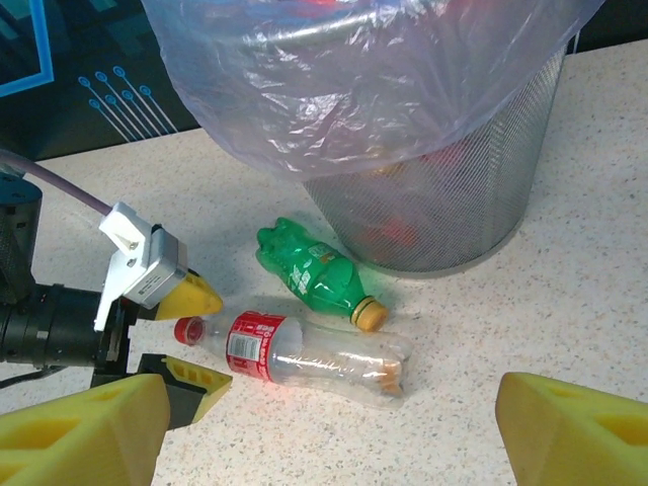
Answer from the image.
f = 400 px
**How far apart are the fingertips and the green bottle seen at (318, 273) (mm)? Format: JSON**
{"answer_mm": 275}

